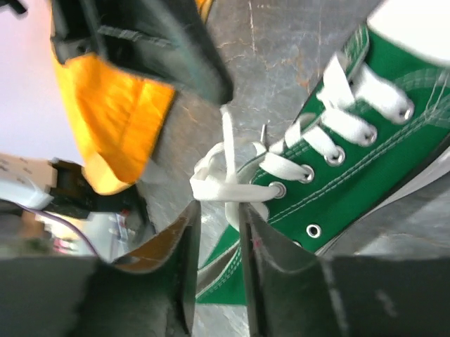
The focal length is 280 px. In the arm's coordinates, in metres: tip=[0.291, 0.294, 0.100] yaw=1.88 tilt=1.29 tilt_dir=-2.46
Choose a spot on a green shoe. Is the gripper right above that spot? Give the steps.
Green shoe: pixel (366, 142)
Spot straight below the gripper: (231, 208)
Error right in the picture: about 0.064 m
Error up in the picture: about 0.028 m
Picture right, in the arm's axes = (cos(yaw), sin(yaw)) = (cos(1.88), sin(1.88)) = (-0.304, 0.953)
Picture up, in the arm's axes = (-sin(yaw), cos(yaw)) = (-0.953, -0.304)
Move = error right * picture right + error up * picture up = 0.064 * (-0.304, 0.953) + 0.028 * (-0.953, -0.304) = (-0.046, 0.052) m
New position = tip + move = (0.291, 0.294) + (-0.046, 0.052) = (0.245, 0.346) m
Distance to move = sqrt((-0.046)^2 + 0.052^2) = 0.069 m
Lined up (within 0.02 m)? 0.069 >= 0.02, so no
